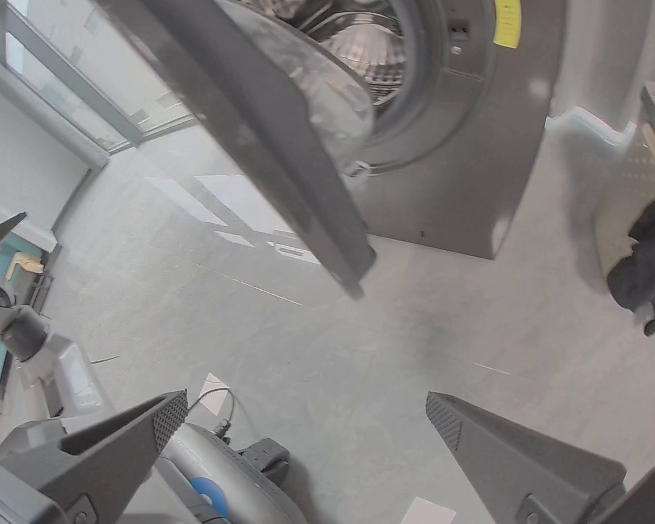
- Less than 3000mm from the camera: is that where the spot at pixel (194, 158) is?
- yes
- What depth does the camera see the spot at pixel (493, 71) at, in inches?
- About 7.8in.
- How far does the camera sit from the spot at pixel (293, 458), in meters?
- Somewhere near 0.486m.
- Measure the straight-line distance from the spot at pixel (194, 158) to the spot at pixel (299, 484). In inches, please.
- Straight line: 62.2in.
